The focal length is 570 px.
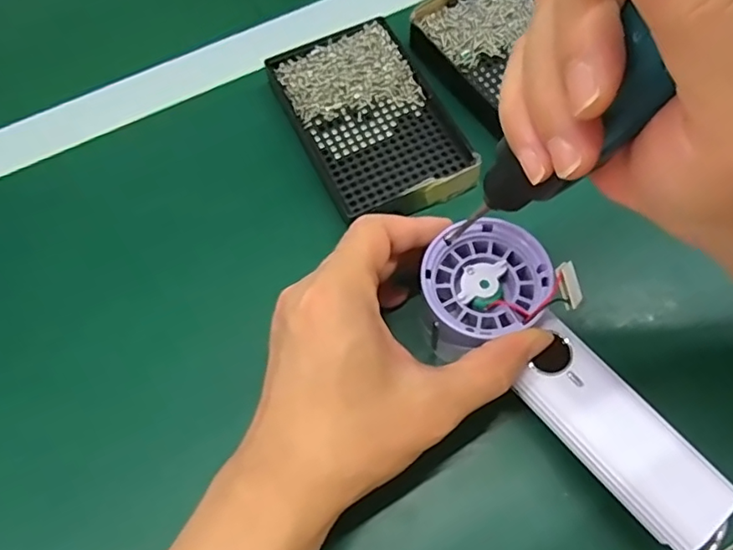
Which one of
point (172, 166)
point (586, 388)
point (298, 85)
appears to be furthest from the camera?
point (172, 166)

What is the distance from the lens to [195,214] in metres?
0.452

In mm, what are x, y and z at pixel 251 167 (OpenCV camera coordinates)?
(-91, -87, 462)

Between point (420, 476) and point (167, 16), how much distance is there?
108.3 cm

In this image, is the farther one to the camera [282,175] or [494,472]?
[282,175]

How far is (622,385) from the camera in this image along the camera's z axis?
256 millimetres

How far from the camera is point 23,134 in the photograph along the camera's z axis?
1.426 feet

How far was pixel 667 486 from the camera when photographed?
23.7 cm

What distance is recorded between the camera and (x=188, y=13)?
1115 millimetres

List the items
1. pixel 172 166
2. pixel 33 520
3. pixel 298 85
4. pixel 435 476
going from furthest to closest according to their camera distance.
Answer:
pixel 172 166 → pixel 298 85 → pixel 33 520 → pixel 435 476

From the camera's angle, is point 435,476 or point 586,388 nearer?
point 586,388

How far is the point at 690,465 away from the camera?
239 millimetres

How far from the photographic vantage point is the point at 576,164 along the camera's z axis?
0.157m

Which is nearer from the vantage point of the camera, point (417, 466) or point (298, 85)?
point (417, 466)

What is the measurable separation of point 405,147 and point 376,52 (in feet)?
0.239

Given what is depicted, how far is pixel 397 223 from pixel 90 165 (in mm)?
273

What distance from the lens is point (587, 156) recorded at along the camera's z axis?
0.511 feet

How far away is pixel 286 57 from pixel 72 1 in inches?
30.61

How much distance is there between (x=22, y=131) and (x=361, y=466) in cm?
37.4

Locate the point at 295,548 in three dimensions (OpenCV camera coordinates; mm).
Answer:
(-27, 104, 218)

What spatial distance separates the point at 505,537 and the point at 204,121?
0.362m

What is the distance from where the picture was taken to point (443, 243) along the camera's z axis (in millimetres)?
277

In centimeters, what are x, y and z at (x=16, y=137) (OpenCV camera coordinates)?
(-25.4, -10.0, 43.3)
